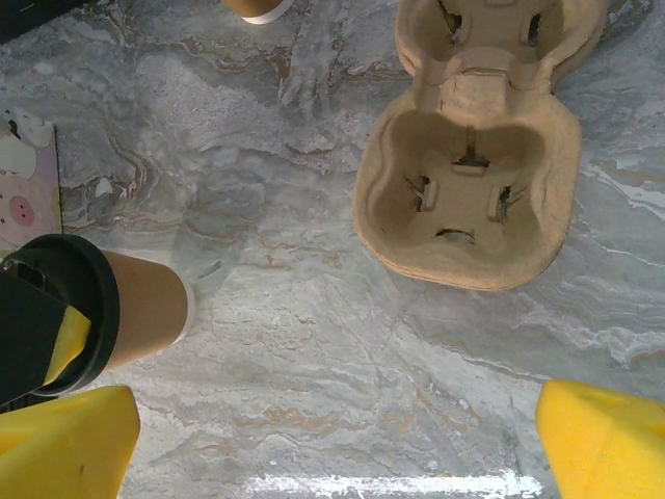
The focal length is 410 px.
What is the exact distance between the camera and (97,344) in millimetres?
205

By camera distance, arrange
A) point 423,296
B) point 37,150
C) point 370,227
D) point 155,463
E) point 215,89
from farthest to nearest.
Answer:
point 37,150 → point 215,89 → point 155,463 → point 423,296 → point 370,227

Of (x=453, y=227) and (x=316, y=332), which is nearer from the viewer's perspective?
(x=453, y=227)

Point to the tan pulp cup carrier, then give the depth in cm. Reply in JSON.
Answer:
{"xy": [468, 177], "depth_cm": 24.3}

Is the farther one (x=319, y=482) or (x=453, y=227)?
(x=319, y=482)

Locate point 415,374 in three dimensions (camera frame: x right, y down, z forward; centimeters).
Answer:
(5.1, 7.8, 25.4)

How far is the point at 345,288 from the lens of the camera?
278 mm

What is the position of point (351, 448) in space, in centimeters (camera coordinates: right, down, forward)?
(1.1, 12.8, 26.0)

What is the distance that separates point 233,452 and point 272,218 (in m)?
0.17

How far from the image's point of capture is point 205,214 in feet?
1.08

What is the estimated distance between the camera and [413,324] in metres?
0.26

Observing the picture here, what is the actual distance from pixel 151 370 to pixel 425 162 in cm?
26.4

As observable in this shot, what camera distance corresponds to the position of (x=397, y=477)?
24.8cm

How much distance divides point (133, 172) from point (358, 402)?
27.9cm

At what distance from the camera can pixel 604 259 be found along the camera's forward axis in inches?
8.96

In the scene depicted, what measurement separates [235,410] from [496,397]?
178 millimetres

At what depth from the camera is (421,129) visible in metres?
0.23

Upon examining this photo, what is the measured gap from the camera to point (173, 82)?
36.4 cm
